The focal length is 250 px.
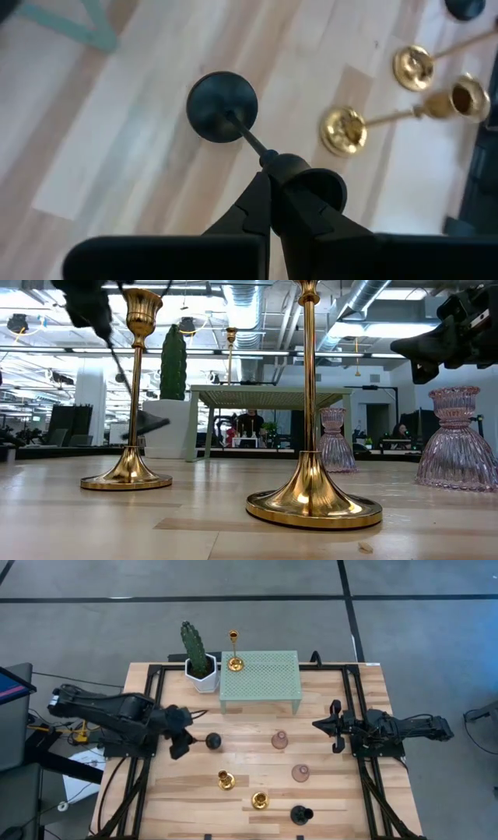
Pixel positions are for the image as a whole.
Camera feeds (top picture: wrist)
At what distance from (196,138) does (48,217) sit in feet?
0.570

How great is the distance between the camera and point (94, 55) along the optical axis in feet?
0.927

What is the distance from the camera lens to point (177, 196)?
11.46 inches

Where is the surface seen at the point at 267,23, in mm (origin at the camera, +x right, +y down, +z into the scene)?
(22, -157, 329)

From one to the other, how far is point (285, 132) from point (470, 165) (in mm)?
298

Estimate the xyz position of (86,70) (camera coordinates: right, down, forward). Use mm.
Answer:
(-184, -81, 280)

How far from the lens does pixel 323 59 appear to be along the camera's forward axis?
0.342 m

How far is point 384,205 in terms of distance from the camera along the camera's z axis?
13.61 inches

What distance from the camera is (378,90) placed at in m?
0.356

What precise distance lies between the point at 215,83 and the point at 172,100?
0.467ft

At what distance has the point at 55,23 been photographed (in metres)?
0.277

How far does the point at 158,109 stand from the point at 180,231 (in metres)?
0.144

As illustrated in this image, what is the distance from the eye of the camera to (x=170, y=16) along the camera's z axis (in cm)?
30.4

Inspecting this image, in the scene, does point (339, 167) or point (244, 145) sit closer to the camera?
point (244, 145)

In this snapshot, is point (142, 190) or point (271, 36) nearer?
point (142, 190)

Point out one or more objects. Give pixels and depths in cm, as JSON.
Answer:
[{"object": "tilted black candle stick holder", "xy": [223, 116], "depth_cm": 17.4}]

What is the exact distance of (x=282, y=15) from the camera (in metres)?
0.334

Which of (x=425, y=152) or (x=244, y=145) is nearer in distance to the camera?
(x=244, y=145)
